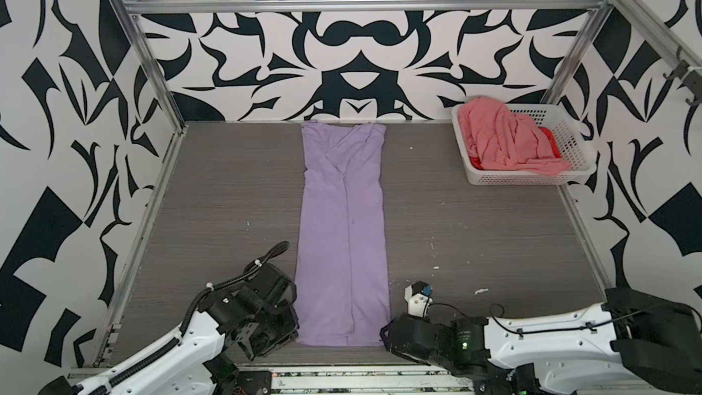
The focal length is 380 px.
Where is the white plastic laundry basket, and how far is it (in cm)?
(572, 147), 107.7 cm
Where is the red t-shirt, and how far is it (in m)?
(555, 149), 1.091 m
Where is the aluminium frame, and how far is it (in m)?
(625, 3), 0.867 m
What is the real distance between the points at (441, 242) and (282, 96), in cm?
65.5
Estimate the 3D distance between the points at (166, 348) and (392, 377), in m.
0.475
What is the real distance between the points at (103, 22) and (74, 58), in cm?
15.5
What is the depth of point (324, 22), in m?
1.022
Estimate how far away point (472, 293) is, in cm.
88.5
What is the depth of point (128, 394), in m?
0.453
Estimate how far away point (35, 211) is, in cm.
69.5
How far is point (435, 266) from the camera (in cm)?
92.2
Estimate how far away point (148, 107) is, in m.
1.118
